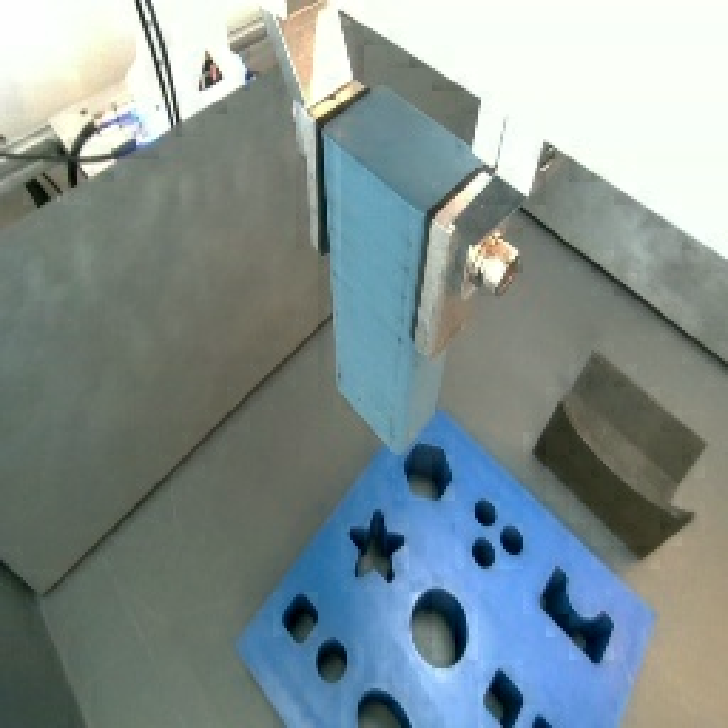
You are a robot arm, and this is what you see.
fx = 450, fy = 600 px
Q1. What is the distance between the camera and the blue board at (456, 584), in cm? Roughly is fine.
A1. Somewhere near 35 cm.

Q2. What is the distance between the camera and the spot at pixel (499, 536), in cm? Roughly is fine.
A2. Somewhere near 37 cm.

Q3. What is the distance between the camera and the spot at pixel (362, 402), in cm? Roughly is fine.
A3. Somewhere near 19 cm.

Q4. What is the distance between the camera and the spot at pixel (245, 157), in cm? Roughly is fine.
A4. Somewhere near 45 cm.

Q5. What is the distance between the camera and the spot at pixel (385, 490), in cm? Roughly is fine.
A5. Somewhere near 38 cm.

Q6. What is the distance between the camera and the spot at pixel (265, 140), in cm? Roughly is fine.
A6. Somewhere near 46 cm.

